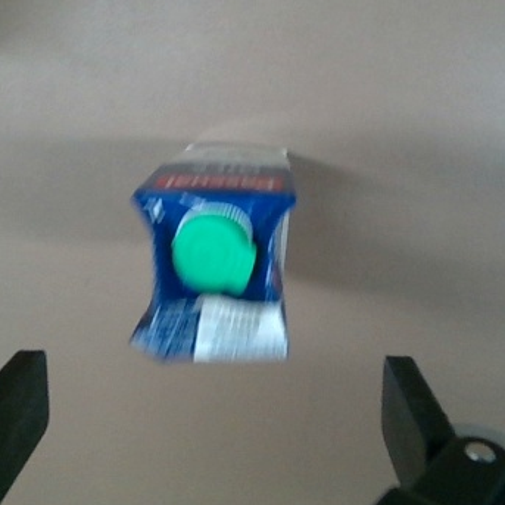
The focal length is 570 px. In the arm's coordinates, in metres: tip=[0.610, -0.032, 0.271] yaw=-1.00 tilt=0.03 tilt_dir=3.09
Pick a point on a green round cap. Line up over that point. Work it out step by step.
Green round cap: pixel (212, 246)
Where the gripper would land: (230, 300)
Gap right in the image ≈ -0.006 m
Gap up in the image ≈ 0.024 m
Image right, in the arm's axes = (cos(yaw), sin(yaw)) = (cos(-1.00), sin(-1.00)) = (0.540, -0.841)
Image up, in the arm's axes = (-sin(yaw), cos(yaw)) = (0.841, 0.540)
Move = gap right * image right + gap up * image up = -0.006 * (0.540, -0.841) + 0.024 * (0.841, 0.540) = (0.017, 0.018) m
Target = tip + move = (0.610, -0.032) + (0.017, 0.018) = (0.627, -0.014) m
Length of the move = sqrt(0.017^2 + 0.018^2) = 0.025 m
Already lined up (within 0.02 m)? 0.025 >= 0.02, so no
